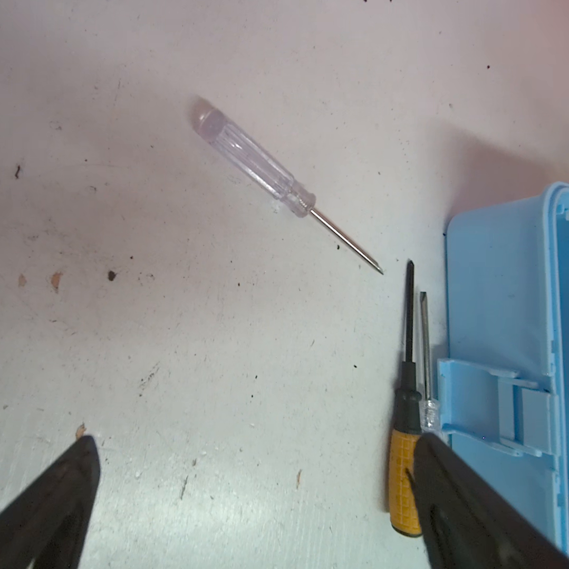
> Which way should the orange screwdriver @ (403, 473) slide to reach the nearer side edge of the photo, right or left?
Right
> Scanning this image right to left, as in Arabic, would you reach the orange screwdriver @ (403, 473) after or before the centre?
Before
